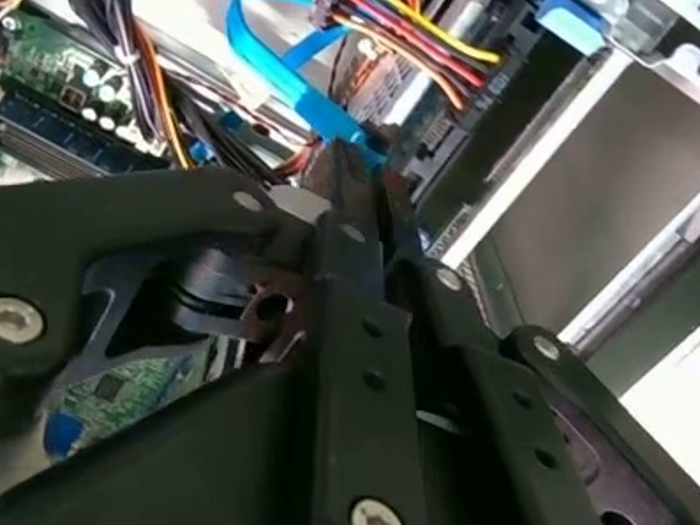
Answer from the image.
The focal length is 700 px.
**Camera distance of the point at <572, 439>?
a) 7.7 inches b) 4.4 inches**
b) 4.4 inches

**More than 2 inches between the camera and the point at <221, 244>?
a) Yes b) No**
a) Yes

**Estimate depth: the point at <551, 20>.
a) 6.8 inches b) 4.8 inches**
a) 6.8 inches

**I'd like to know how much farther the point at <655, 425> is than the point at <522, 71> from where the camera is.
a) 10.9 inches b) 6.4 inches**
a) 10.9 inches

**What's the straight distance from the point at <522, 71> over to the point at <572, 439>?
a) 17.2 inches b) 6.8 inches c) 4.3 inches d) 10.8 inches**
c) 4.3 inches

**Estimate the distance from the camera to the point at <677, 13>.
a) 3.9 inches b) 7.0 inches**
b) 7.0 inches

